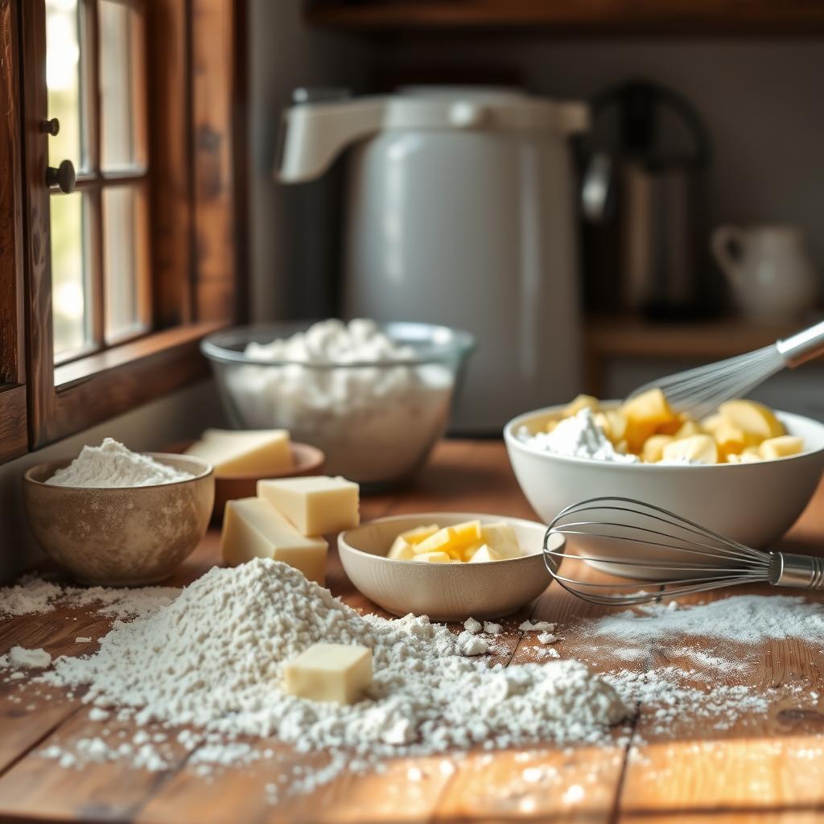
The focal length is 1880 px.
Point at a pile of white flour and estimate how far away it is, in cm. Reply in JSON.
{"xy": [286, 620], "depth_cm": 113.2}
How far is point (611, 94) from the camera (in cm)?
225.0
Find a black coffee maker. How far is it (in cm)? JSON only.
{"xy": [645, 204], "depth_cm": 218.7}
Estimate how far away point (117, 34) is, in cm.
157.9
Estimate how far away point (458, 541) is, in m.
1.241
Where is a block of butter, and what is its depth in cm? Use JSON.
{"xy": [245, 451], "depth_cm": 142.1}
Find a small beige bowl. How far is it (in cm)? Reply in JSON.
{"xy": [443, 578], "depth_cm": 120.2}
